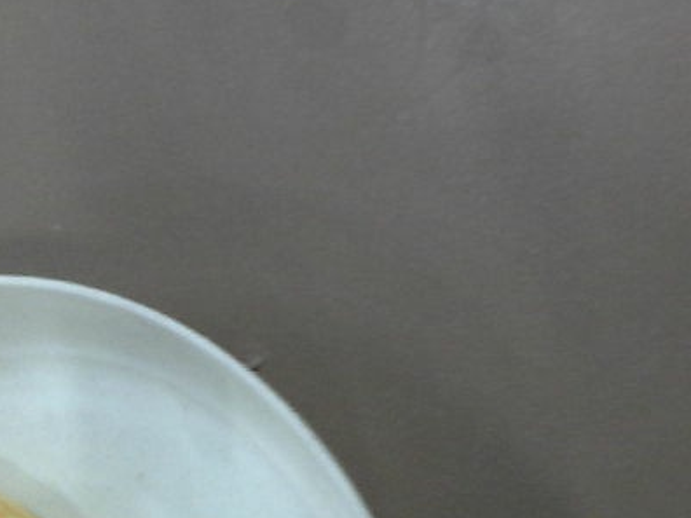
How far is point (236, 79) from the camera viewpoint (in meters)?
0.204

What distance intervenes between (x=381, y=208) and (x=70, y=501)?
0.333ft

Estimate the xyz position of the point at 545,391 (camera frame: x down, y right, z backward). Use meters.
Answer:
(0.030, 0.045, -0.182)

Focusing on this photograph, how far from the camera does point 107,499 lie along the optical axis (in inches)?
7.91

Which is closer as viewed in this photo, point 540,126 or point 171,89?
point 540,126

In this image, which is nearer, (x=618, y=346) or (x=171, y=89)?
(x=618, y=346)

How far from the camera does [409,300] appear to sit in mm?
191

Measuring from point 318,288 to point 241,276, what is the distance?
0.020m

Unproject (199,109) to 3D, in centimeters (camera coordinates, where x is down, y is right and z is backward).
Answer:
(-3.8, -3.7, -20.7)

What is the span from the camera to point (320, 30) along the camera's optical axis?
0.199 metres

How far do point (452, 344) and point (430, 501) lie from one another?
1.41 inches

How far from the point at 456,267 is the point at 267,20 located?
79mm

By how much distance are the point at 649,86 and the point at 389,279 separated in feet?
0.248

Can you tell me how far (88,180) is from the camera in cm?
21.4

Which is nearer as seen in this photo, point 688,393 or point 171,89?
point 688,393

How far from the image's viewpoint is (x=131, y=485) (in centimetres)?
20.0

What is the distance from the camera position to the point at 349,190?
0.196 m

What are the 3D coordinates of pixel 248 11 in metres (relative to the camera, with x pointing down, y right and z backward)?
(-0.063, -0.025, -0.204)

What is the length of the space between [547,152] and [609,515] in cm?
8.2

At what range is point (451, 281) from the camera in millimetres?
188

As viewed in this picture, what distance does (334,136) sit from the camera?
197 millimetres
